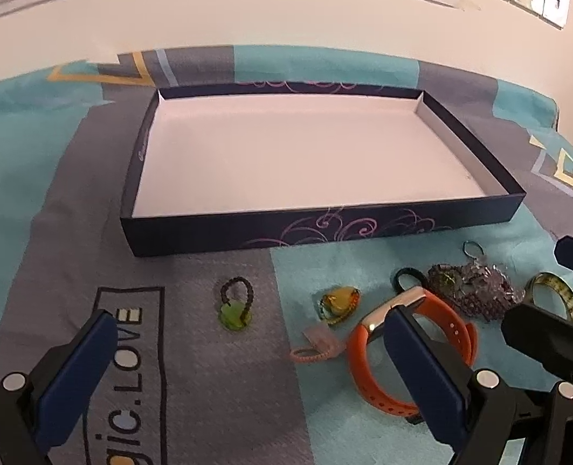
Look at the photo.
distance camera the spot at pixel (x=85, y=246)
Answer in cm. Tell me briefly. Maybe 18.3 centimeters.
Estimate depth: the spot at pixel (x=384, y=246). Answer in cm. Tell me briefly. Looks like 21.1 centimeters.
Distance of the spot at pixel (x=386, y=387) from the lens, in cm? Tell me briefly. 14.7 centimeters from the camera.
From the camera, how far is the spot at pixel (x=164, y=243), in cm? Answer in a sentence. The camera is 18.0 centimeters from the spot at pixel (x=164, y=243).
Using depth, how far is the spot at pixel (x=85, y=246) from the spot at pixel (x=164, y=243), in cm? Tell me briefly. roughly 5.8 centimeters
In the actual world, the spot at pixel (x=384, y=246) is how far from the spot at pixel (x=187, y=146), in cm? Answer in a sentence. I'd say 17.7 centimeters.
